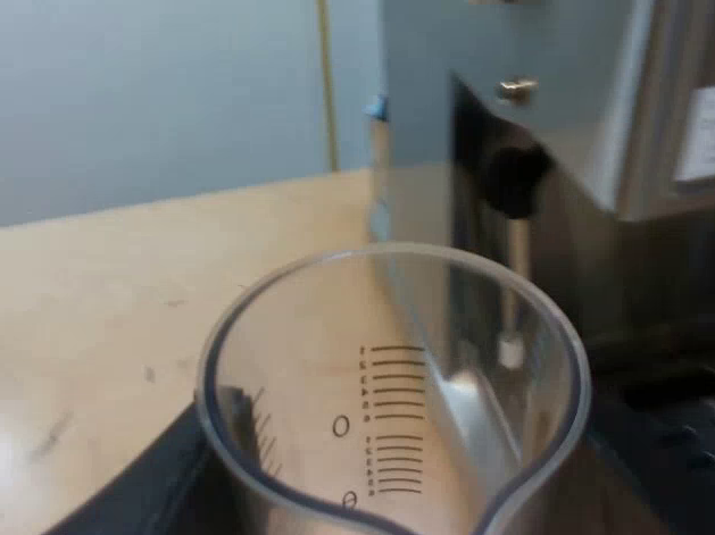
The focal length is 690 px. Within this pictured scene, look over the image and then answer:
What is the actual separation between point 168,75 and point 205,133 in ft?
0.299

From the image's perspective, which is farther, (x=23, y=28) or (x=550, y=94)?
(x=23, y=28)

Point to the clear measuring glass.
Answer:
[393, 393]

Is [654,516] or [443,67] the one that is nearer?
[654,516]

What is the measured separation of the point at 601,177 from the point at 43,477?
0.351m

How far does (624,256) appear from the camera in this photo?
343 mm

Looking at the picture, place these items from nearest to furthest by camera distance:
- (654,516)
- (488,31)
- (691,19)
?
(654,516) → (691,19) → (488,31)

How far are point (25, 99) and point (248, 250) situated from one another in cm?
51.0

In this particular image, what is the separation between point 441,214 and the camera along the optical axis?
314 millimetres

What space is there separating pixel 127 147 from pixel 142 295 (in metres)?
0.500

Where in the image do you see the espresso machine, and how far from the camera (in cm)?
(564, 155), 19.4 cm

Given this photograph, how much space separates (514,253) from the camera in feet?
0.980

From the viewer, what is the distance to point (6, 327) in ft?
1.607

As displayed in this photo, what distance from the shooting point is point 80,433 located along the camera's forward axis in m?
0.414

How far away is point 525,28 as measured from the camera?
0.667ft

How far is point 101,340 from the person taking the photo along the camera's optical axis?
18.70 inches

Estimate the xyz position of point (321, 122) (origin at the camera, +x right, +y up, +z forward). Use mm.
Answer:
(-53, 211, 1009)

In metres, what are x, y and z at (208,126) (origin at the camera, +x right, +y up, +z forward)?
(-0.205, 0.194, 0.964)

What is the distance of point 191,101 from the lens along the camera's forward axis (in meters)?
0.939
